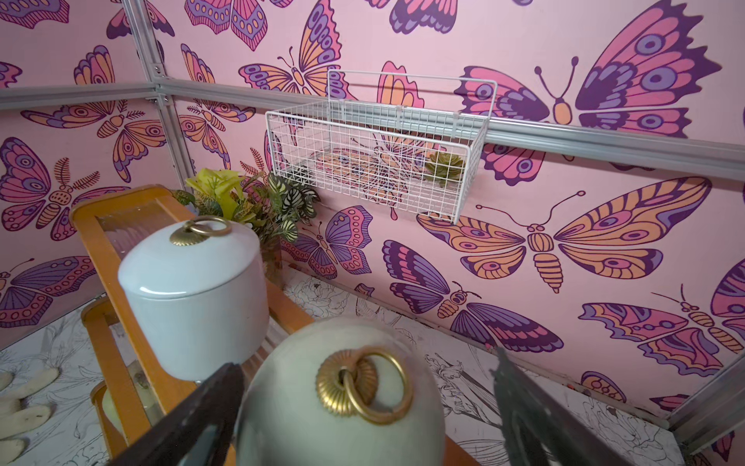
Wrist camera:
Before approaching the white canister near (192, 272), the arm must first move 0.096 meters to the left and 0.003 meters up.
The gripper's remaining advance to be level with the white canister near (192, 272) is 0.055 meters.
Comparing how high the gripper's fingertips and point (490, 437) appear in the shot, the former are higher.
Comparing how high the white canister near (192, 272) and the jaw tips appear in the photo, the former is higher.
